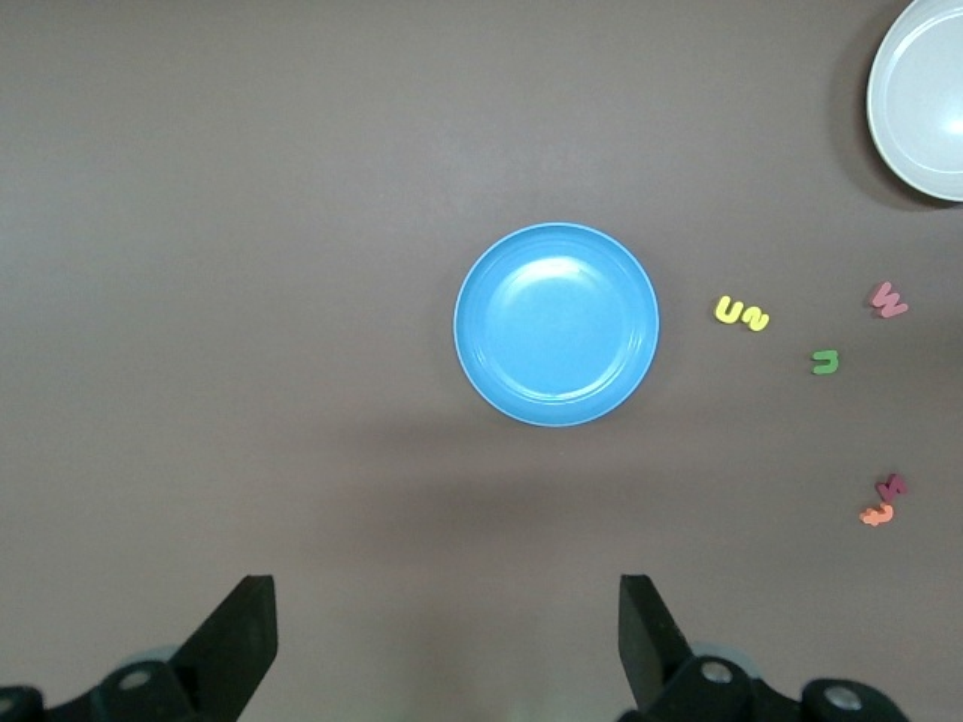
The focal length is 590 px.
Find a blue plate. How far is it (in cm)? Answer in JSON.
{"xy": [557, 309], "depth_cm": 57.6}
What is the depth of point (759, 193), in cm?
55.8
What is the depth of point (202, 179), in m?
0.576
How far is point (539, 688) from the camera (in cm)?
64.8
